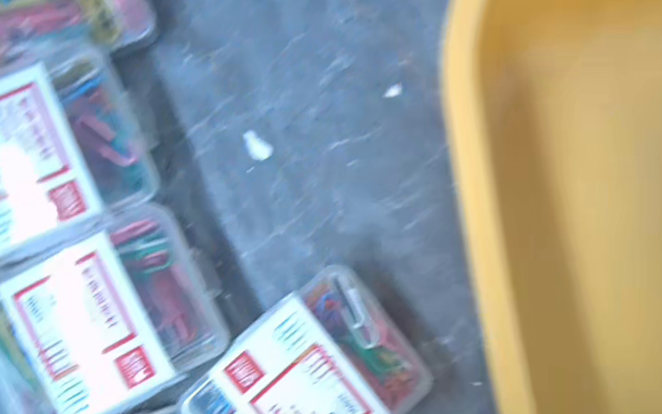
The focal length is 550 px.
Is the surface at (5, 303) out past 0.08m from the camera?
Yep

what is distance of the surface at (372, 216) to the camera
Around 0.208m

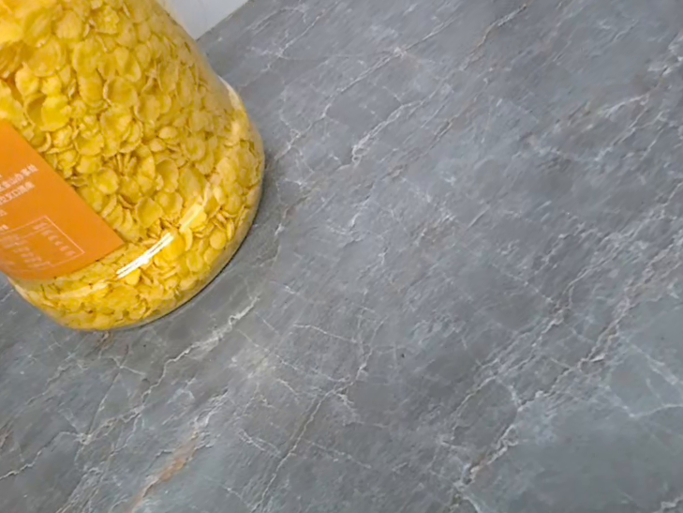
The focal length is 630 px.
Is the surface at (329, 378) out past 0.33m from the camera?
Nope

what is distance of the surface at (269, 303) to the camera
Around 0.276m

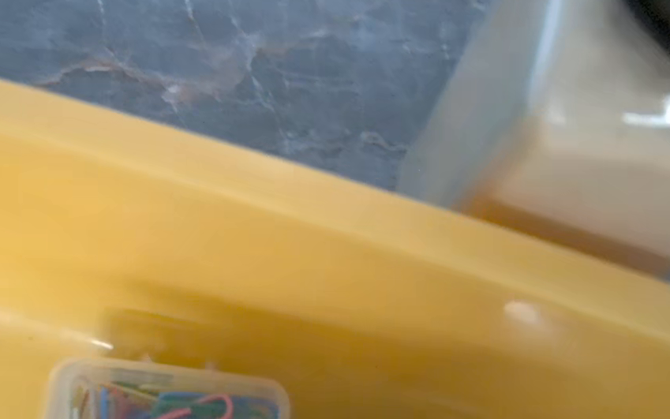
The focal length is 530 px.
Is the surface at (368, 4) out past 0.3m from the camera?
Nope

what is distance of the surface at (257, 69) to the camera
Around 0.168m

